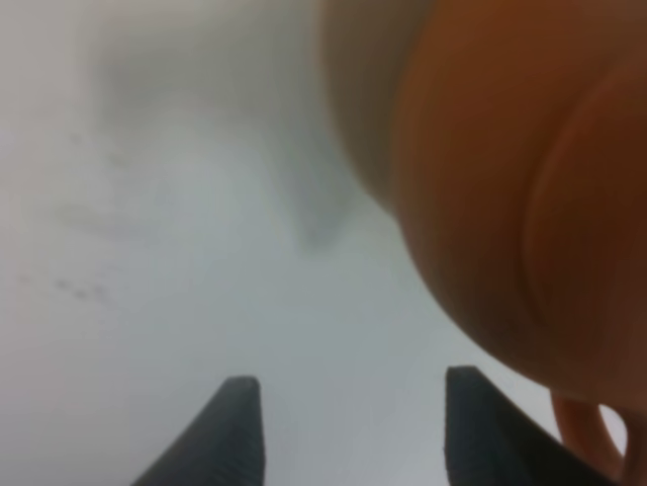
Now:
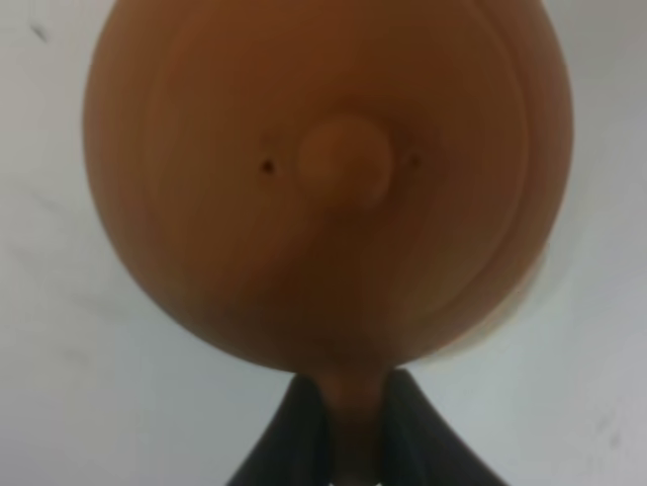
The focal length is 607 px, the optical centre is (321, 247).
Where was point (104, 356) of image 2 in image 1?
[138, 310]
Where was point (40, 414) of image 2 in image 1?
[78, 385]
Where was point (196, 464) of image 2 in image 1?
[292, 422]
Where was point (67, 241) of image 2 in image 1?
[33, 158]
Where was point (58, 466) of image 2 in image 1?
[118, 437]
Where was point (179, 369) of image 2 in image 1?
[245, 315]
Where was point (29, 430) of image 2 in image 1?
[71, 403]
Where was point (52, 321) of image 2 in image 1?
[52, 273]
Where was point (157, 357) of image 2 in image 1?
[211, 304]
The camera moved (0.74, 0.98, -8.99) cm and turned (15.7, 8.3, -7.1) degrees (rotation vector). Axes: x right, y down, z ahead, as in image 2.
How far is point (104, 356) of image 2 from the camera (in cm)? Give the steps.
In image 1: (138, 310)
Lens distortion: small
With the camera's turn undone = (138, 310) rotated by (-15.7, -8.3, 7.1) degrees = (2, 464)
Shift in y = 464 - 356 = 108 px
Pixels from centre = 464 - 247 = 217 px
Depth = (focal length × move down - pixels from centre × move ahead) / shift = (607 × 0.98 - 217 × (-8.99)) / 108 = (594.86 - (-1950.83)) / 108 = 2545.69 / 108 = 23.6 cm
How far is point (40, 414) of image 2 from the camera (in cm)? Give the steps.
In image 1: (78, 385)
Lens distortion: small
With the camera's turn undone = (78, 385) rotated by (-15.7, -8.3, 7.1) degrees = (-95, 551)
Shift in y = 551 - 414 = 137 px
Pixels from centre = 551 - 247 = 304 px
Depth = (focal length × move down - pixels from centre × move ahead) / shift = (607 × 0.98 - 304 × (-8.99)) / 137 = (594.86 - (-2732.96)) / 137 = 3327.82 / 137 = 24.3 cm
